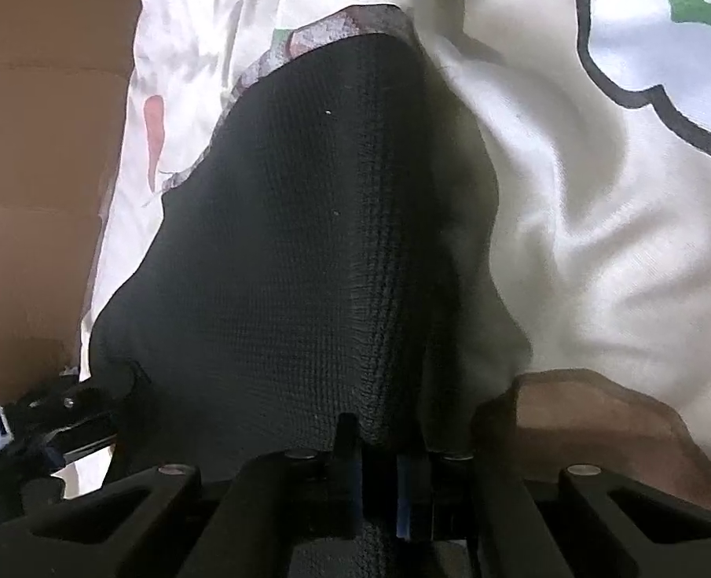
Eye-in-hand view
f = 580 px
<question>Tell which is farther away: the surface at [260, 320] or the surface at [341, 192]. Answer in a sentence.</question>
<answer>The surface at [260, 320] is more distant.</answer>
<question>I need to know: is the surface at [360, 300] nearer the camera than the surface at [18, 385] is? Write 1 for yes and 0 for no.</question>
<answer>1</answer>
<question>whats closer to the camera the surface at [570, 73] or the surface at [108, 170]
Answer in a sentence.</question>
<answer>The surface at [570, 73] is the nearer one.</answer>
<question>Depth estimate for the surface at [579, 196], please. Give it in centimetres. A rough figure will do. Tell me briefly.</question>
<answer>Around 10 centimeters.</answer>
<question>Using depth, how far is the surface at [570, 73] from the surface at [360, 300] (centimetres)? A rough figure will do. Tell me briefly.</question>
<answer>Roughly 7 centimeters.</answer>
